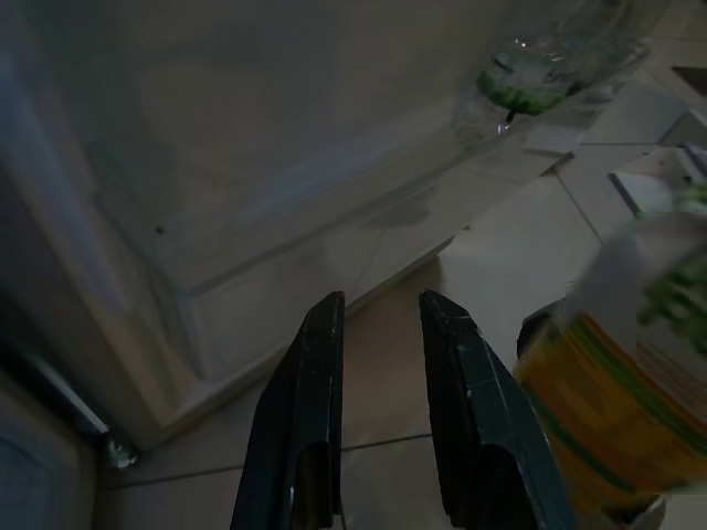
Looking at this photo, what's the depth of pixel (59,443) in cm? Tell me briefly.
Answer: The camera is separated from pixel (59,443) by 39.1 centimeters.
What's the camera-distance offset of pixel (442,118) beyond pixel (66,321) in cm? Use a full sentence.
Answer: The depth of pixel (442,118) exceeds that of pixel (66,321) by 11.3 centimeters.
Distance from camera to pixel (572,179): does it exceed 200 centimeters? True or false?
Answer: false
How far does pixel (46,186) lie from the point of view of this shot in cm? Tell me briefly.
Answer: Along the camera's viewing axis, pixel (46,186) is 17.2 centimeters out.
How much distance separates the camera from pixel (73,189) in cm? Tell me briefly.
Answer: The z-distance from the camera to pixel (73,189) is 17.8 centimeters.
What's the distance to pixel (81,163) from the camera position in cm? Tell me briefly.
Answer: The depth at pixel (81,163) is 17.6 centimeters.
